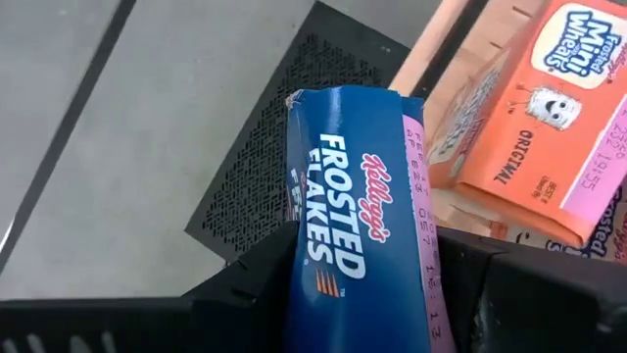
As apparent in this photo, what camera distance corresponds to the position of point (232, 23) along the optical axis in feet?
4.366

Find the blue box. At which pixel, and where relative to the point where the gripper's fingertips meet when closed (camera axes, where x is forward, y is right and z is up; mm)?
(358, 225), offset (-38, -1, 9)

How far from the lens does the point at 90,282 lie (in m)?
1.450

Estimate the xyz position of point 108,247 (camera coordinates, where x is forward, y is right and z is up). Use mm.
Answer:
(1432, -949, -310)

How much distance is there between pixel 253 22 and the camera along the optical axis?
1314 millimetres

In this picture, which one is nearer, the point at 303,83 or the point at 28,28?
the point at 303,83

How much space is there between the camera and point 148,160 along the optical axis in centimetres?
139.5

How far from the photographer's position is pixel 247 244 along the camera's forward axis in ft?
2.274

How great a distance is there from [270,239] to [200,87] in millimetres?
1413

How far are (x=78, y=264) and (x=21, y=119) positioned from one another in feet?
2.487

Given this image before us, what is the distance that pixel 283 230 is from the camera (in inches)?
3.73

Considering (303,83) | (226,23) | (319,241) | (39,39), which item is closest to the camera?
(319,241)

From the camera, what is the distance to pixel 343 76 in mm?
668

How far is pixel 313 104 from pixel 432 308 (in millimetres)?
59

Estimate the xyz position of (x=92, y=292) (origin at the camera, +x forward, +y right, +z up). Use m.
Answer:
(1.450, -1.036, -0.523)

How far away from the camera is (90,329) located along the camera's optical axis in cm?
3.6

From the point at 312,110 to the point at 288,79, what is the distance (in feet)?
2.104

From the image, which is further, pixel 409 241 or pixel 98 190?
pixel 98 190
